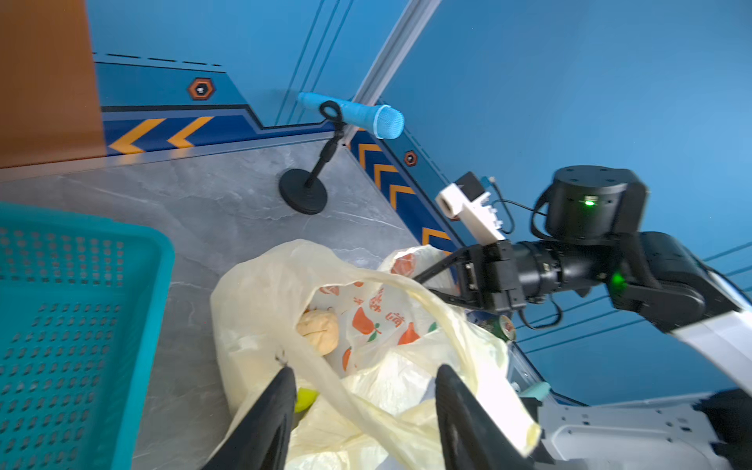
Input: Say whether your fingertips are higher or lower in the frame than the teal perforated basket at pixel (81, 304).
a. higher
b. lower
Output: b
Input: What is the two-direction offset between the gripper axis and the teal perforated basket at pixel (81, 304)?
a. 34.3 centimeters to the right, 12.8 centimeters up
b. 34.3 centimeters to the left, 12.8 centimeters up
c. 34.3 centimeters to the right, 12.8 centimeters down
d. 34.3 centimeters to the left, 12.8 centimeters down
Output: d
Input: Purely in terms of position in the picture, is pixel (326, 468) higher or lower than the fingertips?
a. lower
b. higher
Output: a
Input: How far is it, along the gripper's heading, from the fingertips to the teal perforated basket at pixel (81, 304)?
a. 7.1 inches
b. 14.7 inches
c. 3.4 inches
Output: a
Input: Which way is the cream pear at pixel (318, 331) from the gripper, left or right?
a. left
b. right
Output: a
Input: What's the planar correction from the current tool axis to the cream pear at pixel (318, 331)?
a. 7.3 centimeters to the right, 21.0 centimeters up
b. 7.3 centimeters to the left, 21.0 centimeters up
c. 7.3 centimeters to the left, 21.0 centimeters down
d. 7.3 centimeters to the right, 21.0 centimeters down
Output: c
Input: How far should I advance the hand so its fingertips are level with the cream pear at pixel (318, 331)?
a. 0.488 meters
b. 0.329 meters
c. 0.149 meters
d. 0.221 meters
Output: d
